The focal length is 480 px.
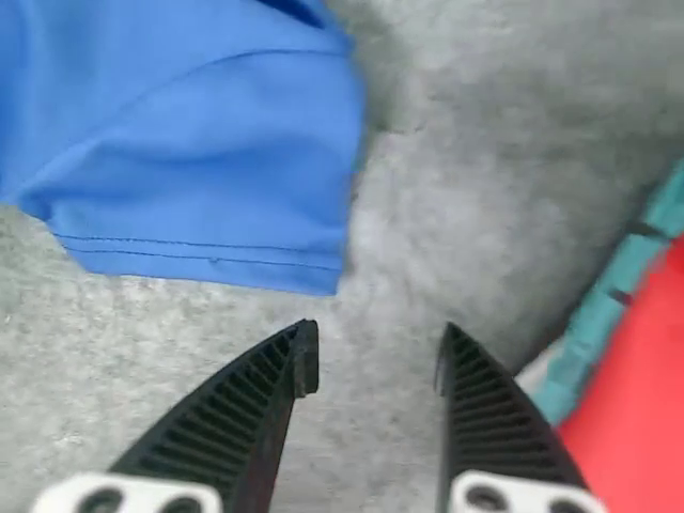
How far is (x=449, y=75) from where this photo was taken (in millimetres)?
166

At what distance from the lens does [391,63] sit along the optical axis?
0.17 meters

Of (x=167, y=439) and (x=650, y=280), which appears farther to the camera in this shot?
(x=650, y=280)

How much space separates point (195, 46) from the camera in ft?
0.54

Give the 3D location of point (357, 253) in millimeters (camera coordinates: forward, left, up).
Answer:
(195, -2, 1)

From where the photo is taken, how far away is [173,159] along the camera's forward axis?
0.588 feet

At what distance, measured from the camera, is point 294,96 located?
17.0cm

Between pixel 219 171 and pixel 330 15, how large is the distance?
2.67 inches

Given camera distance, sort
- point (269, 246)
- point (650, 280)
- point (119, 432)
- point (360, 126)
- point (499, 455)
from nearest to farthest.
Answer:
point (499, 455) < point (650, 280) < point (360, 126) < point (269, 246) < point (119, 432)

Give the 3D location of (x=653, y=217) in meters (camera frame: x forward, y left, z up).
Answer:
(0.165, -0.103, 0.014)

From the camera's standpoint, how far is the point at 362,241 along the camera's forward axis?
0.633ft

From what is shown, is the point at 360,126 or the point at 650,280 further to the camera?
the point at 360,126

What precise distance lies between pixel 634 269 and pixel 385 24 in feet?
0.38

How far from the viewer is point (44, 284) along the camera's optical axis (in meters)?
0.21

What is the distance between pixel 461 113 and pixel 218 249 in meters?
0.11

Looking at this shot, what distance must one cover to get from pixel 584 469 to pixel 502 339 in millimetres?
64

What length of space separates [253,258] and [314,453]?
11.3 centimetres

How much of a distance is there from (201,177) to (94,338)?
95 millimetres

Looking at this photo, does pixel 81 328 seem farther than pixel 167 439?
Yes

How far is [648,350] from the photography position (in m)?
0.15

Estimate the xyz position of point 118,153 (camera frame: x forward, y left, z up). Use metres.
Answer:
(0.177, 0.086, 0.038)

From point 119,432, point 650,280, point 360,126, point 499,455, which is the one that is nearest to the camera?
point 499,455

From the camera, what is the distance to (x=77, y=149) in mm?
176
